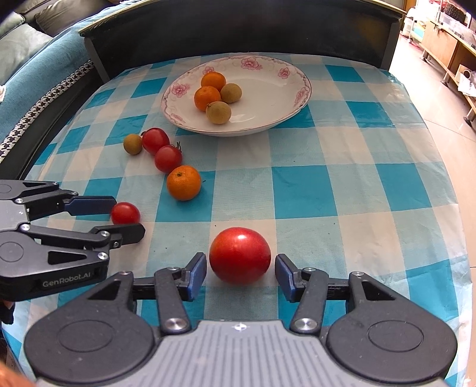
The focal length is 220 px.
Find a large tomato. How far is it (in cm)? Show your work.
Position in the image: (240, 254)
Edges: (209, 251), (270, 260)
Apparent span = √((270 − 209)² + (260 − 251)²) = 62 px
Actual span ≈ 3.7 cm
Distance from the camera = focal length × actual span / apparent span = 220 × 3.7 / 62 = 13.1 cm
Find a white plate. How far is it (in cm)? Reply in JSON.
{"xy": [276, 89], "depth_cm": 26.2}
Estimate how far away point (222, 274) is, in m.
0.127
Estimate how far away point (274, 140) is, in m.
0.231
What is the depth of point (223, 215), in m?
0.196
